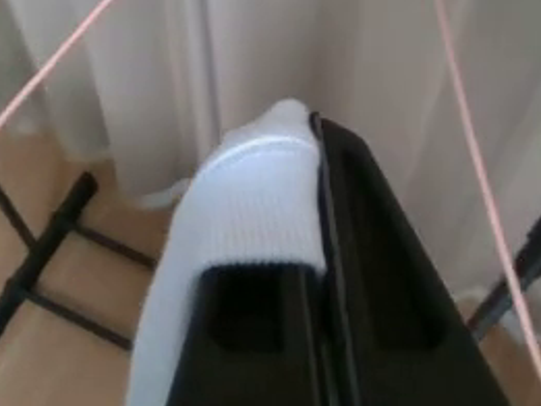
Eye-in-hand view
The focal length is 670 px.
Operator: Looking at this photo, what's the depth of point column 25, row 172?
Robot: approximately 150 centimetres
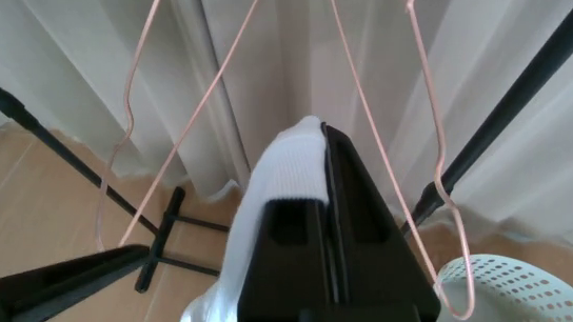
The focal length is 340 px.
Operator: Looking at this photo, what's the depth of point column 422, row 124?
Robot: approximately 77 centimetres
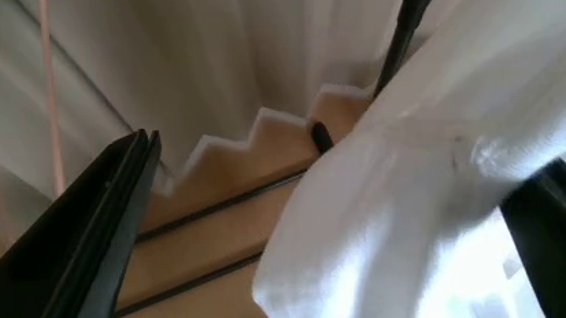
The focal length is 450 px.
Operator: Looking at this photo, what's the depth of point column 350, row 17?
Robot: approximately 102 centimetres
